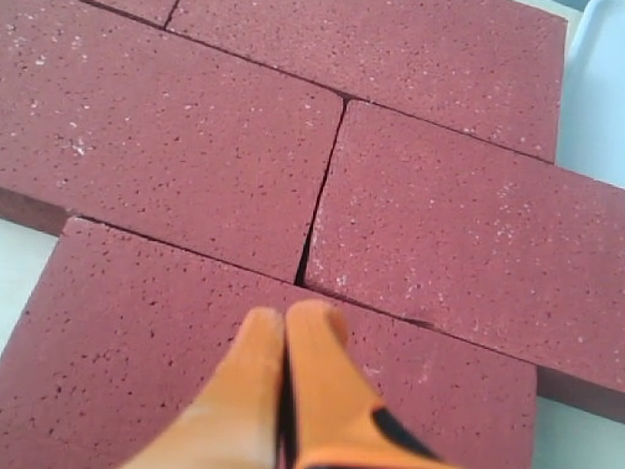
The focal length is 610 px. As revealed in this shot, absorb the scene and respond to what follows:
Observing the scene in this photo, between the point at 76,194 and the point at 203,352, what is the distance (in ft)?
0.319

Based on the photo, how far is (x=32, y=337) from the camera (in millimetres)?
262

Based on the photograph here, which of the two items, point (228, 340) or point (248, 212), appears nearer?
point (228, 340)

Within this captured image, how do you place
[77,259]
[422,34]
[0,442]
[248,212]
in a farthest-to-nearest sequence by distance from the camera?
[422,34] > [248,212] > [77,259] > [0,442]

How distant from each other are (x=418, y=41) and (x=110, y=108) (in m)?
0.186

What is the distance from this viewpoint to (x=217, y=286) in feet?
0.939

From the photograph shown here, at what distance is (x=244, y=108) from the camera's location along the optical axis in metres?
0.326

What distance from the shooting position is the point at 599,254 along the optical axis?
1.103 feet

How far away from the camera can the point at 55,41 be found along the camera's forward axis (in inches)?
12.49

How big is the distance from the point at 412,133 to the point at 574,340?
0.134 metres

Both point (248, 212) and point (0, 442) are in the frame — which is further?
point (248, 212)

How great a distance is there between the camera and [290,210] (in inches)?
12.17

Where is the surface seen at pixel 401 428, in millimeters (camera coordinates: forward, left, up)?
(80, -11, -24)

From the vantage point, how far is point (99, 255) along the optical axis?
0.918 ft

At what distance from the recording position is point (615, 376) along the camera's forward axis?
0.312 m

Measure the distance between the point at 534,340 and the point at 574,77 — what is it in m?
0.232

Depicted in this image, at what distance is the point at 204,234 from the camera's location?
0.967 feet

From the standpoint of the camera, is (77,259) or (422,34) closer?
(77,259)

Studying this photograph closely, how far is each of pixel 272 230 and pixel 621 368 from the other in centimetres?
18.5

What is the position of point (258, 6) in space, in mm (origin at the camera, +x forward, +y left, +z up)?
(353, 32, 135)

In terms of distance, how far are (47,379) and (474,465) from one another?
0.616 feet

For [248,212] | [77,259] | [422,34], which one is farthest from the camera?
[422,34]

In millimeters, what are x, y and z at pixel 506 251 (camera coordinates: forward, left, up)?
(325, -101, -9)
